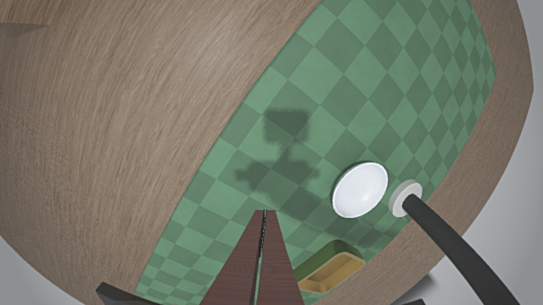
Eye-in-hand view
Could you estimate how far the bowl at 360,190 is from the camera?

Around 0.345 m.

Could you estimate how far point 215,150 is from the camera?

Around 0.278 m.

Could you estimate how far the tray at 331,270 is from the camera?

Around 0.441 m.

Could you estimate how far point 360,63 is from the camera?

Around 0.260 m.

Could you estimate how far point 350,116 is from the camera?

Around 0.290 m.

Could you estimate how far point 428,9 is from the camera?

Around 0.230 m.

